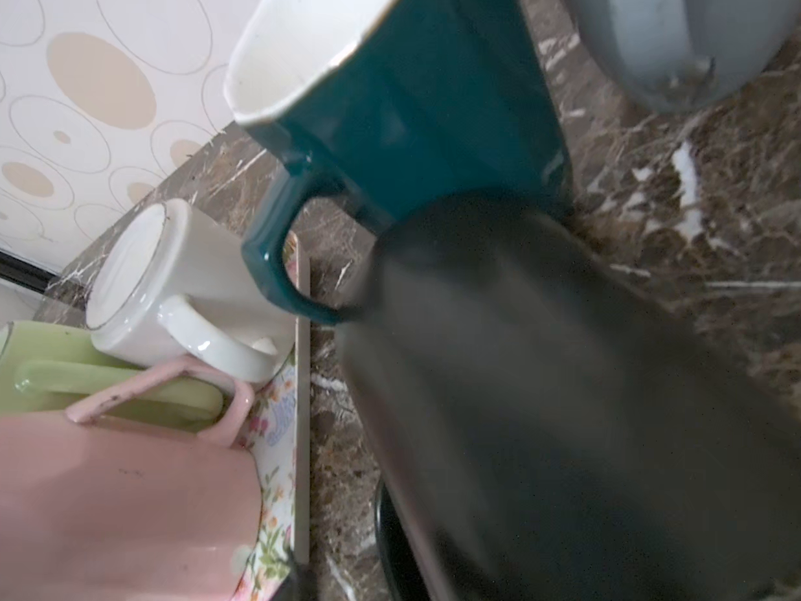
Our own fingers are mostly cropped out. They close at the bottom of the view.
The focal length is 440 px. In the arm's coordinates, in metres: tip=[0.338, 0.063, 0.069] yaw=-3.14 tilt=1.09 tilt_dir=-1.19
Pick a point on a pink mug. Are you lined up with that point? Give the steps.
Pink mug: at (81, 519)
Where the gripper would land if it went straight down: (524, 588)
Offset right in the picture ≈ -0.137 m
Offset up in the picture ≈ 0.018 m
Picture right, in the arm's axes = (cos(yaw), sin(yaw)) = (cos(-3.14), sin(-3.14)) = (-1.000, -0.002)
Picture up, in the arm's axes = (-sin(yaw), cos(yaw)) = (0.002, -1.000)
Move = offset right × picture right + offset up × picture up = -0.137 × (-1.000, -0.002) + 0.018 × (0.002, -1.000) = (0.137, -0.018) m
Goal = tip + move = (0.338, 0.063) + (0.137, -0.018) = (0.475, 0.045) m
Distance to move = √(0.137² + (-0.018)²) = 0.138 m
Lined up (within 0.02 m)? 0.138 ≥ 0.02, so no
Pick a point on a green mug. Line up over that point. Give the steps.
Green mug: at (42, 367)
Where the gripper would land if it went straight down: (524, 588)
Offset right in the picture ≈ -0.199 m
Offset up in the picture ≈ 0.085 m
Picture right, in the arm's axes = (cos(yaw), sin(yaw)) = (cos(-3.14), sin(-3.14)) = (-1.000, -0.002)
Picture up, in the arm's axes = (-sin(yaw), cos(yaw)) = (0.002, -1.000)
Move = offset right × picture right + offset up × picture up = -0.199 × (-1.000, -0.002) + 0.085 × (0.002, -1.000) = (0.199, -0.085) m
Goal = tip + move = (0.338, 0.063) + (0.199, -0.085) = (0.537, -0.022) m
Distance to move = √(0.199² + (-0.085)²) = 0.216 m
Lined up before the move (within 0.02 m)? 0.216 ≥ 0.02, so no
